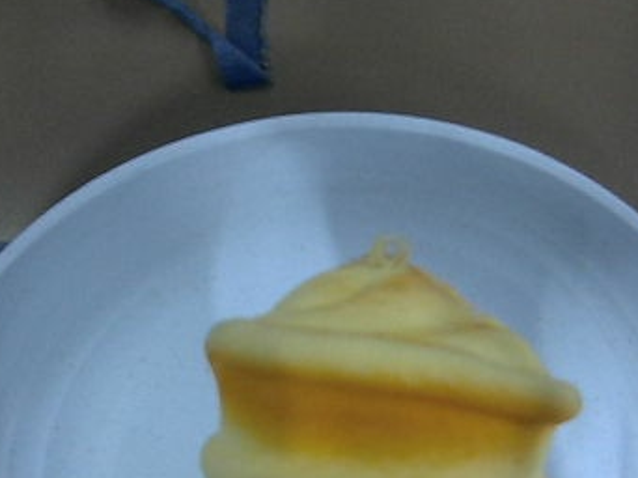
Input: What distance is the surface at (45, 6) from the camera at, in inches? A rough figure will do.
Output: 8in
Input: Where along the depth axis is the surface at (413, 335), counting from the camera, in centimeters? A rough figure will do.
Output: 13cm
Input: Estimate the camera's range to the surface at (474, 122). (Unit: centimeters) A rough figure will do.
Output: 20cm
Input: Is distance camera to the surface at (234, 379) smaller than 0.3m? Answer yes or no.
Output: Yes
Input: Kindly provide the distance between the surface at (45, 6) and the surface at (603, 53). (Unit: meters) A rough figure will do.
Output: 0.12m
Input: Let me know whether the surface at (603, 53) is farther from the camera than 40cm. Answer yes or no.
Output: No
